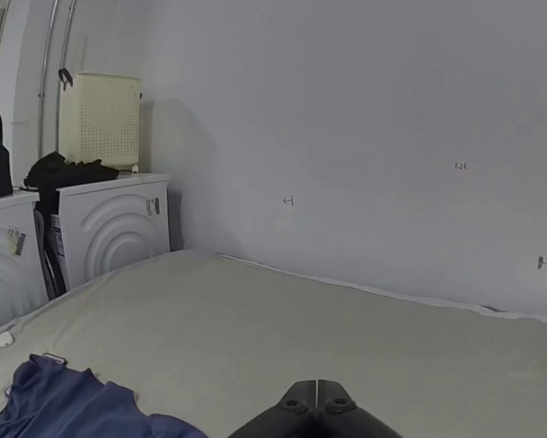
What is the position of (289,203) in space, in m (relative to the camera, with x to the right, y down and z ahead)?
(0.064, -0.064, 1.285)

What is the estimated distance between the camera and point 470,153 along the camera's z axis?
899 millimetres

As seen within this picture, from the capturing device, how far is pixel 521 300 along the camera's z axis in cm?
84.6

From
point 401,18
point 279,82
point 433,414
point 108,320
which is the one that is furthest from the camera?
point 279,82

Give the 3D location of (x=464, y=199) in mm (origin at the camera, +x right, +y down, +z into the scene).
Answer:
(627, -77, 927)

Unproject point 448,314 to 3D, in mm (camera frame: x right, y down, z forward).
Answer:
(516, 278, 819)

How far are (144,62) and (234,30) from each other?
2.210 feet

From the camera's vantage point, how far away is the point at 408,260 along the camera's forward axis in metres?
1.057

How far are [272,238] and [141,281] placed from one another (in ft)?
1.862

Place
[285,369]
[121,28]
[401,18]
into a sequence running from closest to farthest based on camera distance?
[285,369], [401,18], [121,28]

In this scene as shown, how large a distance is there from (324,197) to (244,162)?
398 mm

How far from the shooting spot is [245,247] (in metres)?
1.434

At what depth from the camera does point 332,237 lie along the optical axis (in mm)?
1203

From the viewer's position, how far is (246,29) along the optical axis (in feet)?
4.225

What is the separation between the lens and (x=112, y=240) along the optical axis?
123.0 centimetres

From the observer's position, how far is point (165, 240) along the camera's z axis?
4.915 feet

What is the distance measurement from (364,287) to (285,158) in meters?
0.588

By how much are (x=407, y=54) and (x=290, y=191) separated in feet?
2.242

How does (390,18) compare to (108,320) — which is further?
(390,18)

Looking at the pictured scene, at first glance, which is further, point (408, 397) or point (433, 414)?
point (408, 397)

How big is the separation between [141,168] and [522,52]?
6.171 ft

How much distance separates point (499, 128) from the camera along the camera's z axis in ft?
2.734
